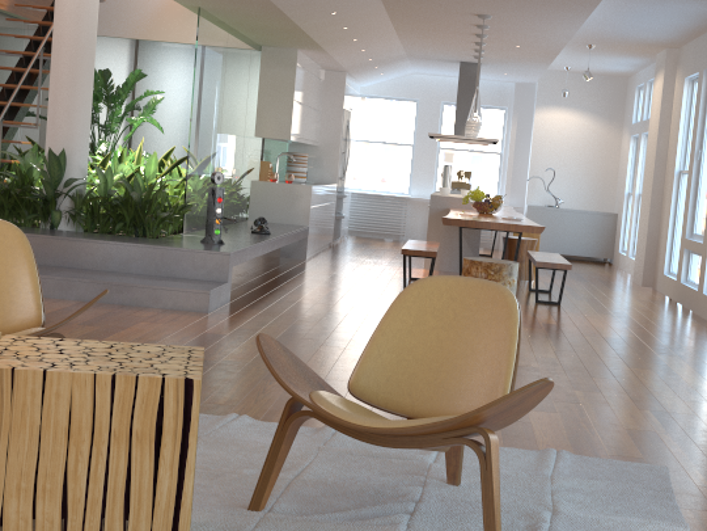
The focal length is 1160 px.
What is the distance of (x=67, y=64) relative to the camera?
9097mm

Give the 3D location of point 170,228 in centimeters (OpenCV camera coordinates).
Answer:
(-148, -30, 956)

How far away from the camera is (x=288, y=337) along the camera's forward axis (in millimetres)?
7117

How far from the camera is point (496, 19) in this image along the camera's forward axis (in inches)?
416

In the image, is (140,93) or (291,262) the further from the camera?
(140,93)

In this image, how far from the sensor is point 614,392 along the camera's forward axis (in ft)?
20.1

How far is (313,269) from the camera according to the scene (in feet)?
38.5

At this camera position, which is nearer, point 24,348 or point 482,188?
point 24,348

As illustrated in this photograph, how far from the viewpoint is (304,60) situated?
13.2 metres

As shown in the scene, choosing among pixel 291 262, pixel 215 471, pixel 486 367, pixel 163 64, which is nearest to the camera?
pixel 486 367

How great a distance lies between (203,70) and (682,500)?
696 cm

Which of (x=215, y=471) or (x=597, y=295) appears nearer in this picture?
(x=215, y=471)

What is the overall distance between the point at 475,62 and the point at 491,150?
306 centimetres

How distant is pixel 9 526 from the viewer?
289cm

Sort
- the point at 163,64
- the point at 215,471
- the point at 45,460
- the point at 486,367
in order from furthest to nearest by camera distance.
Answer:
1. the point at 163,64
2. the point at 215,471
3. the point at 486,367
4. the point at 45,460

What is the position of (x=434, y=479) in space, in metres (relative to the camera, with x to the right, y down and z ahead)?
(0.28, 0.75, 4.06)

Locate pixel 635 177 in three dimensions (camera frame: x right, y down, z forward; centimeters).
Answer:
(373, -116, 1514)

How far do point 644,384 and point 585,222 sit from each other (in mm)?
10313

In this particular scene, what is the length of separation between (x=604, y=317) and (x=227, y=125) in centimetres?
412

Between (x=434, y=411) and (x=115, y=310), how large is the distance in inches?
171

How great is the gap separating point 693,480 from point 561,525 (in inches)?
38.7

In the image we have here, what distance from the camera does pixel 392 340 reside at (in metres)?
3.86

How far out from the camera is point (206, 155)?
10498 millimetres
